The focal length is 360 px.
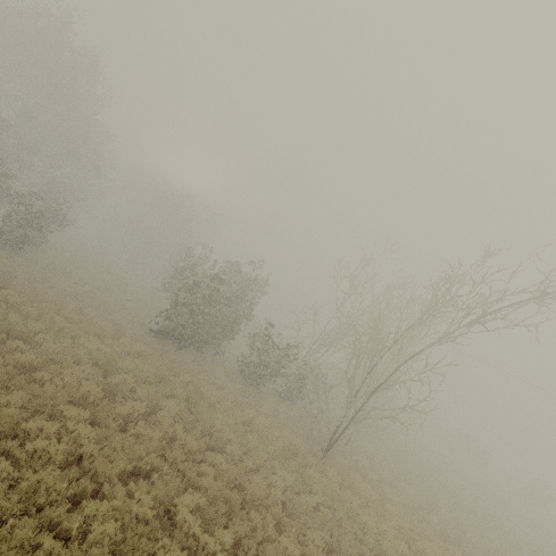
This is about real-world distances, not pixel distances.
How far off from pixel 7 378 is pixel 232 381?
12.2 meters

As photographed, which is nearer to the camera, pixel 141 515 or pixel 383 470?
pixel 141 515

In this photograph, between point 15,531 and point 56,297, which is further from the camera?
point 56,297

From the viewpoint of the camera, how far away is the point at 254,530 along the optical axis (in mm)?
7921

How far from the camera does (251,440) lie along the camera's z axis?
40.5 ft

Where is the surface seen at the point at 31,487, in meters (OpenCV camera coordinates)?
(-3.93, 3.34, 5.45)

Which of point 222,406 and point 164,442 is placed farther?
point 222,406

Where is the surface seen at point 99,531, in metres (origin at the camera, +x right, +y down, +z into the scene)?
(-2.76, 3.92, 5.23)

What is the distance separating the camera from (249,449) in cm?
1210

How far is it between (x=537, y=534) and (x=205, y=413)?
79.7 ft

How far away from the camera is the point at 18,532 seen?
447cm

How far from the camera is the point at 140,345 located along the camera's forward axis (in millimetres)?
16157

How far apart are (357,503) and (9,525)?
10055 millimetres

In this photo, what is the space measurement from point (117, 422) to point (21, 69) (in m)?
30.6

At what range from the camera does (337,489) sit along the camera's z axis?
11546mm

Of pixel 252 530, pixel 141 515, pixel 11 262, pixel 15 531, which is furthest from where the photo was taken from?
pixel 11 262

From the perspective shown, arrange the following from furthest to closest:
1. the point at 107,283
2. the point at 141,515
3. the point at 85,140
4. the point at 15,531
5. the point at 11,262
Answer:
the point at 85,140 → the point at 107,283 → the point at 11,262 → the point at 141,515 → the point at 15,531

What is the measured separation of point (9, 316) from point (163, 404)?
5914 millimetres

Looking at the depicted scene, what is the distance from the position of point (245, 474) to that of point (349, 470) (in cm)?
735

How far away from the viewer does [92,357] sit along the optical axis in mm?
12688

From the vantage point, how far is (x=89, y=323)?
48.6ft
